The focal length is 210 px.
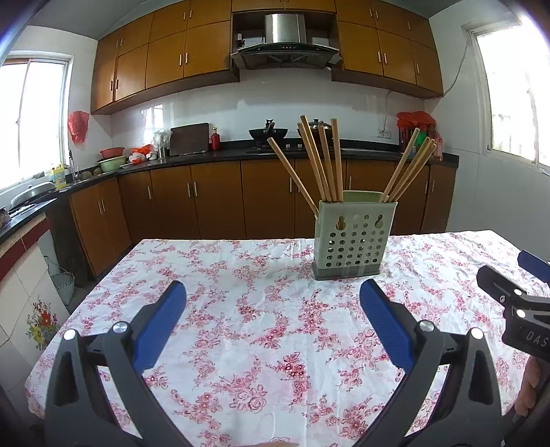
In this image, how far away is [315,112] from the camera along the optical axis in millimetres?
1727

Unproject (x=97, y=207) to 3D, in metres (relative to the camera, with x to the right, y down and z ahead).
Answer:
(-1.347, -0.130, 1.193)

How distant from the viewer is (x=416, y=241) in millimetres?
451

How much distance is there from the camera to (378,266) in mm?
347

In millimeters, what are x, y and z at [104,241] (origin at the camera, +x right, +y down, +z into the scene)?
(-1342, 132, 1274)

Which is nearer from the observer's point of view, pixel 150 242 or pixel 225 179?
pixel 150 242

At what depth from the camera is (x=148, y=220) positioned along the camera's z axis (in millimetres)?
1560

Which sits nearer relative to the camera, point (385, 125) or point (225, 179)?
point (225, 179)

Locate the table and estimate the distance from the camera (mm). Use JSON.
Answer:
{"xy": [220, 261], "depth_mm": 406}

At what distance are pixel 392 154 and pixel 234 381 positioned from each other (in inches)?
76.45

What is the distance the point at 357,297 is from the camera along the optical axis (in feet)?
0.983

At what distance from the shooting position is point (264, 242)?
477 millimetres

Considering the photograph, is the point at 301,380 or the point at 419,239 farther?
the point at 419,239

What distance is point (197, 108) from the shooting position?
67.69 inches

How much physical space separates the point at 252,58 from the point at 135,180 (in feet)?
4.472

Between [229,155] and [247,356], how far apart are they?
4.505 feet

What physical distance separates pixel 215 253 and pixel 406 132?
207.5cm

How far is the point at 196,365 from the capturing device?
0.193 metres
